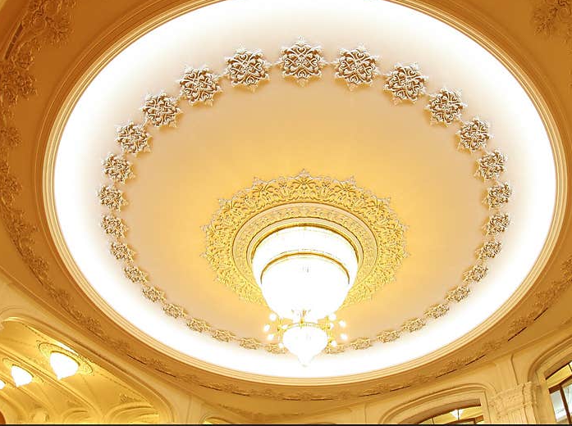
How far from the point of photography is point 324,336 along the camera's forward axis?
521cm

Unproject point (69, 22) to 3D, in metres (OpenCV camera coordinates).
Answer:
(-1.71, -1.50, 4.22)

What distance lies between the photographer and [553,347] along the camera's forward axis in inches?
277

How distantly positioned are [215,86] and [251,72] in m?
0.37

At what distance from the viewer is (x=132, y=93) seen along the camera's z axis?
16.7 ft

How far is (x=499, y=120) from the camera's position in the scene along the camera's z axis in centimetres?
518

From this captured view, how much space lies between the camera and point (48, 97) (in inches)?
185

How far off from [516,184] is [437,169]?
0.90 metres

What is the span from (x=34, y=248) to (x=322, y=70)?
3.71 m

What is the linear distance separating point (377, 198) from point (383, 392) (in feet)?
12.7

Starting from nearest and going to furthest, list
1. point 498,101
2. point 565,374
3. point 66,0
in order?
point 66,0 → point 498,101 → point 565,374

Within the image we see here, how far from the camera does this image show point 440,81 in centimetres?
495

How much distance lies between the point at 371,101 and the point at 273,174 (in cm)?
130

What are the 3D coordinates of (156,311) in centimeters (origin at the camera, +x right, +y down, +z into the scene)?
(-175, 133, 721)

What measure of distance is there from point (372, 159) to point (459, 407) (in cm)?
464

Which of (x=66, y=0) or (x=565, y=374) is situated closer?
(x=66, y=0)

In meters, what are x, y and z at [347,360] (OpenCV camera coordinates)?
(0.94, 2.25, 8.14)

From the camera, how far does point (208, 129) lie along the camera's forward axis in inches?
209

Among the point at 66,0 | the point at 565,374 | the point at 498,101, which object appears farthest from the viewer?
the point at 565,374

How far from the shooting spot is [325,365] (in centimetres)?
821

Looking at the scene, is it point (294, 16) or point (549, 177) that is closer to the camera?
point (294, 16)

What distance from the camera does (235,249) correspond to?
631cm

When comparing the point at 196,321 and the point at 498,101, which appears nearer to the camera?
the point at 498,101
